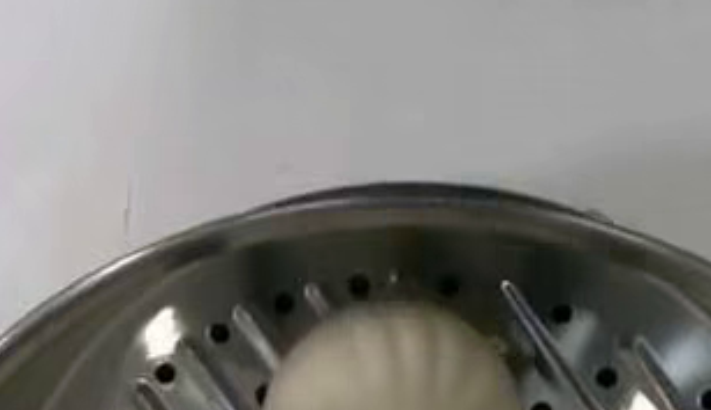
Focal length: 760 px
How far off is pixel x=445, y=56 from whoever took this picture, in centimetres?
~38 centimetres

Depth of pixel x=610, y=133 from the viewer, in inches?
~15 inches

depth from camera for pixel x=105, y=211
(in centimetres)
~39 centimetres

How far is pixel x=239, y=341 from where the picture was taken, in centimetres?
~24 centimetres

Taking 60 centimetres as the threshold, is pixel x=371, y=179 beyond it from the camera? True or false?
false

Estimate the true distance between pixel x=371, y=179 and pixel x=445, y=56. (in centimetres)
~7 centimetres

